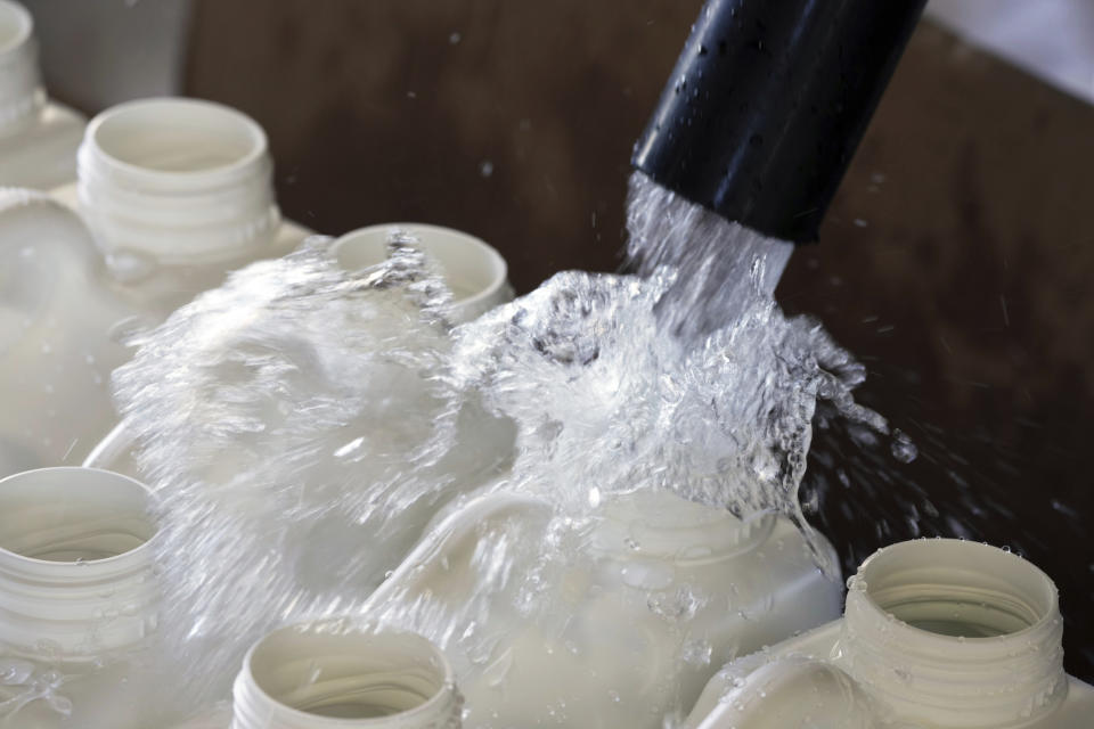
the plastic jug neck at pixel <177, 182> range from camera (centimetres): 74.2
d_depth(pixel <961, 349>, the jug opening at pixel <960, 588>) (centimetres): 17.5
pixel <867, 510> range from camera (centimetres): 80.4
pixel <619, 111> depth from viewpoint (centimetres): 84.8
